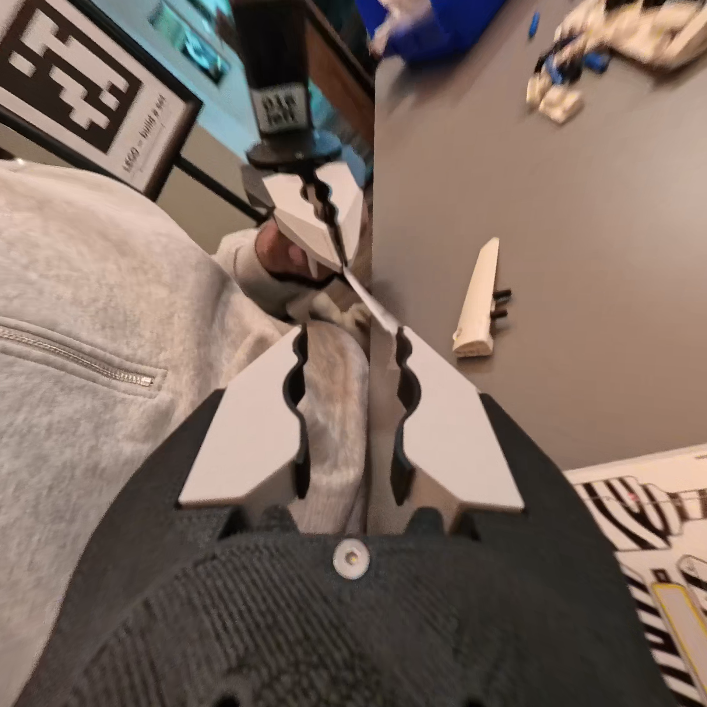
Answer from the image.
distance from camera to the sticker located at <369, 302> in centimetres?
16.3 cm
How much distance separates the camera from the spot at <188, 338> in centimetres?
22.5 cm
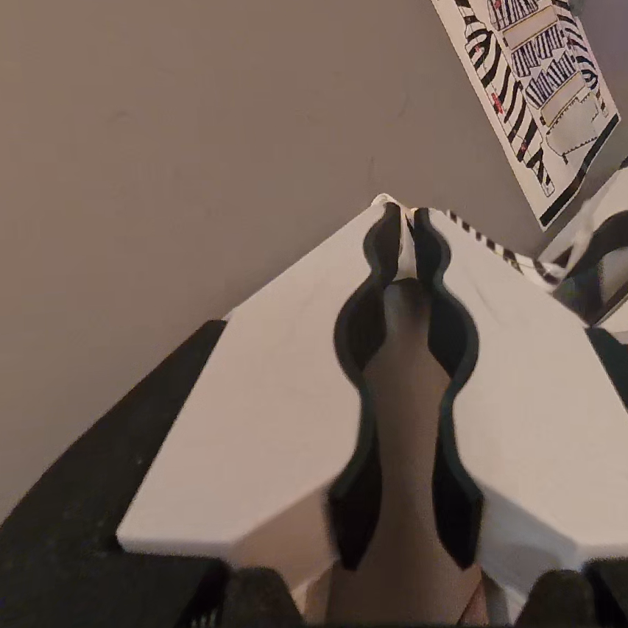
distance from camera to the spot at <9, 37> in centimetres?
11.1 cm
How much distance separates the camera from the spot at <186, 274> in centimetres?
12.5 cm
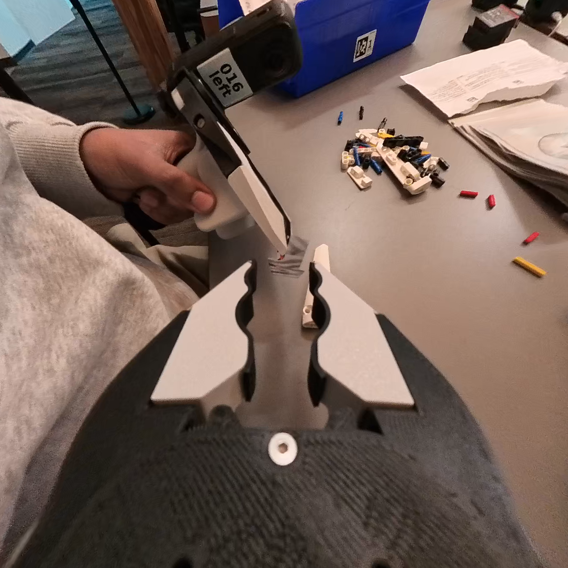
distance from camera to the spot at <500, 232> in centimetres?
22.8 cm
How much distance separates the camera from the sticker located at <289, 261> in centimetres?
17.0 cm
